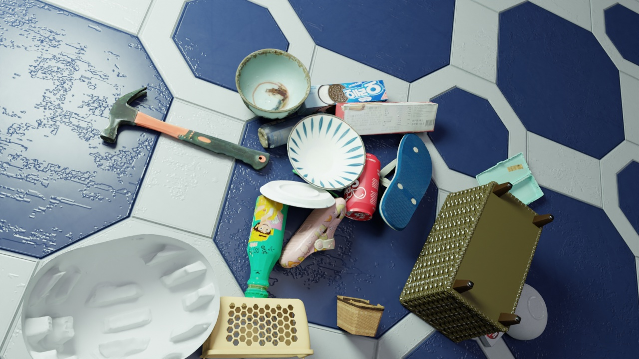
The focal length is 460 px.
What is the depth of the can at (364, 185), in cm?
103.5
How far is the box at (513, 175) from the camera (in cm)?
121.9
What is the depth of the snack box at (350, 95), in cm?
110.3
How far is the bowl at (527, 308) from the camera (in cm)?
107.9
